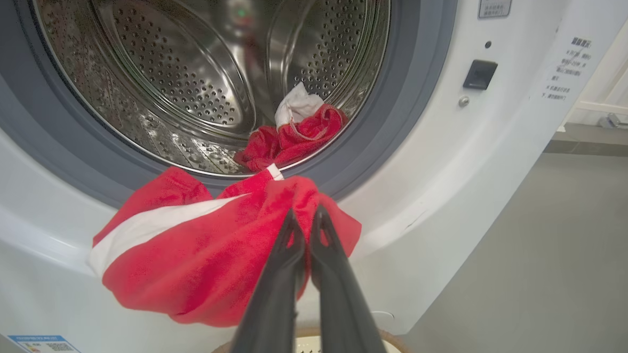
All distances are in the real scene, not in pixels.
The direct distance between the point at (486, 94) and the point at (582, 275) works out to 811 mm.
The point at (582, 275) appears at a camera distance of 670 mm.
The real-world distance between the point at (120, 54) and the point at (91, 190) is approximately 395 mm.
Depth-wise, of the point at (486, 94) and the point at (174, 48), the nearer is the point at (486, 94).
